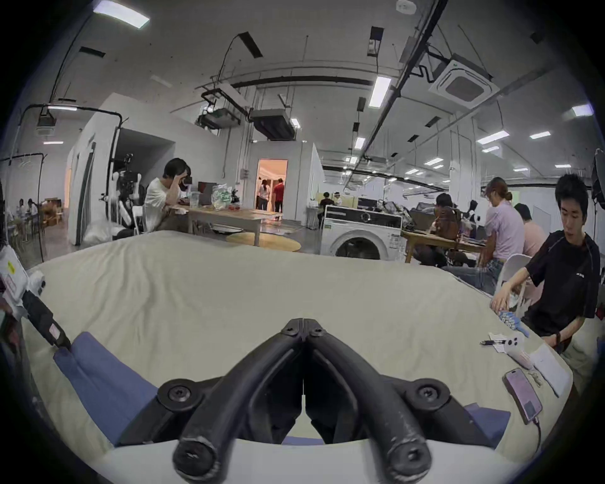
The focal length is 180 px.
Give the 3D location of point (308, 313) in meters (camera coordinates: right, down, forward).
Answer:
(0.014, 0.174, 0.421)

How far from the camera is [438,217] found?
1245 mm

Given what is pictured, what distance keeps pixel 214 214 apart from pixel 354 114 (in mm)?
7665

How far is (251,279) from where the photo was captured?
569 mm

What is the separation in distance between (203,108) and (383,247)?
6.400 metres

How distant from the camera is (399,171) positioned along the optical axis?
23.243 ft

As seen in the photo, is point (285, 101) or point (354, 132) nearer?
point (285, 101)

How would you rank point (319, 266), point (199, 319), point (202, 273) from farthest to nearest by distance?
point (319, 266) → point (202, 273) → point (199, 319)

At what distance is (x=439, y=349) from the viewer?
0.275 m

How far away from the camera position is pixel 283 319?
0.384 m

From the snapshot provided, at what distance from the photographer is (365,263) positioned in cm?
92.1

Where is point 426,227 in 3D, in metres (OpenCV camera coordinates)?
(1.209, -0.149, 1.478)

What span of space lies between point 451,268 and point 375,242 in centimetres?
65.5

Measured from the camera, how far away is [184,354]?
8.84 inches

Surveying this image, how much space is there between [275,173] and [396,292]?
6.463 metres

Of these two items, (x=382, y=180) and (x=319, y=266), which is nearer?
(x=319, y=266)

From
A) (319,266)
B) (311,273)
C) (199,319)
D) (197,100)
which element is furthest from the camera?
(197,100)

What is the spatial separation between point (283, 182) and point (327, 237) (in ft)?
17.453

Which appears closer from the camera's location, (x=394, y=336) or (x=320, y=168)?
(x=394, y=336)

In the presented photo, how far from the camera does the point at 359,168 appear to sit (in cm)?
724.4

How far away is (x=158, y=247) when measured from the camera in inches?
27.95

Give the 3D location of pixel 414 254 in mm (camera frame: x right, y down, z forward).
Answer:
(1434, 152, 2016)

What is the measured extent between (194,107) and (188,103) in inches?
15.42
